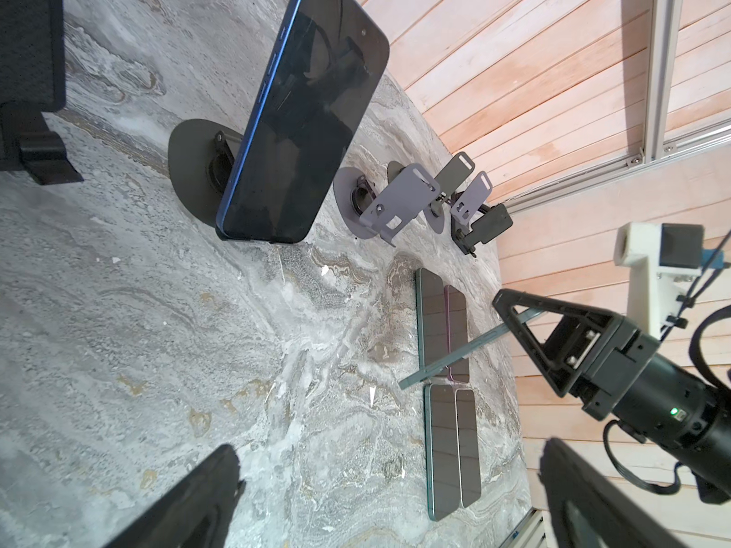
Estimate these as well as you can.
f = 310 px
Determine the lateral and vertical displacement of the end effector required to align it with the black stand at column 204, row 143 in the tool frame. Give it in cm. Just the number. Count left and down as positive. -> 13.5, -7.0
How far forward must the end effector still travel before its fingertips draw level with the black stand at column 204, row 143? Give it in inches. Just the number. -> 7.1
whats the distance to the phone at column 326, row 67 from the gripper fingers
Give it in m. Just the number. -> 0.182
